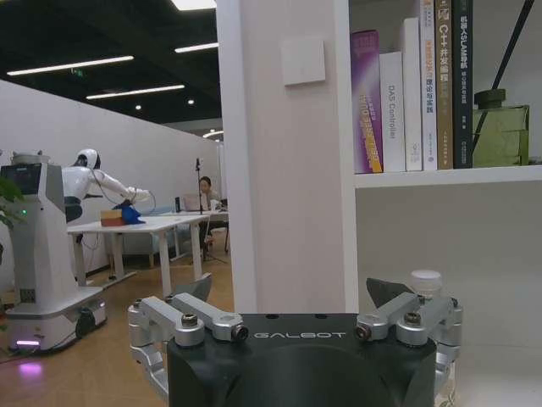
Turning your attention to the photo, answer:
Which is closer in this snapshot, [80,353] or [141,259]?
[80,353]

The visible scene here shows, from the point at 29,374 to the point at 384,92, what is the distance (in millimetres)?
2488

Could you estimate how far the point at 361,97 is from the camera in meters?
0.48

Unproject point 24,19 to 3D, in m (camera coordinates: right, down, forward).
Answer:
(-3.817, -2.919, 5.204)

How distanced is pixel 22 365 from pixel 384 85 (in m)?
2.63

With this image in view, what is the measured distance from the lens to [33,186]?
216.1cm

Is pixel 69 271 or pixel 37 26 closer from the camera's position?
pixel 69 271

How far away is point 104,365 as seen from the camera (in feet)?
6.66

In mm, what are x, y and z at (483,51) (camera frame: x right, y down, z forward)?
(387, -284, 603)

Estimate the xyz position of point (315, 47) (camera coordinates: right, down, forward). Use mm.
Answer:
(90, -322, 667)

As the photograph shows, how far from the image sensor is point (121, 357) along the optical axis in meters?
2.11

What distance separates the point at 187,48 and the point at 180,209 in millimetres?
3079

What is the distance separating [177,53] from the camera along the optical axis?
613.0cm

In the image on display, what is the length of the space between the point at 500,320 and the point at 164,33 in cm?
645.3

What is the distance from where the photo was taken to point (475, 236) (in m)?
0.63

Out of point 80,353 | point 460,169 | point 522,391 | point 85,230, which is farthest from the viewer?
point 85,230

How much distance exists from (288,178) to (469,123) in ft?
1.15

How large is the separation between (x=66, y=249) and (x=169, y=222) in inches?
39.50

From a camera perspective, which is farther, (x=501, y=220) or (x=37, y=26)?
(x=37, y=26)

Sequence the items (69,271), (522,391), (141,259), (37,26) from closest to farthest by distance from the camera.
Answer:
1. (522,391)
2. (69,271)
3. (141,259)
4. (37,26)

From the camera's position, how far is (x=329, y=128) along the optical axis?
2.225 feet

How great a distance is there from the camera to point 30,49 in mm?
5798

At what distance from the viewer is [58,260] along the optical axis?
2270mm
